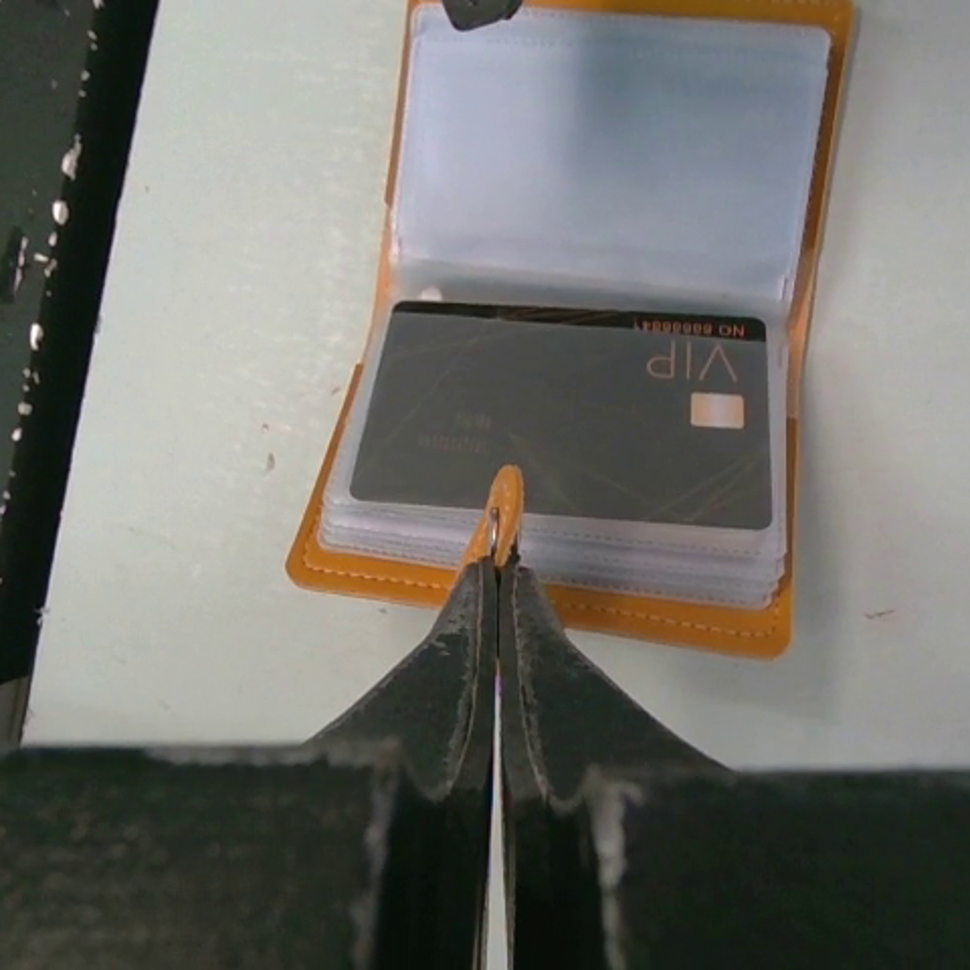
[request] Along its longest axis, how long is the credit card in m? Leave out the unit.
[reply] 0.086
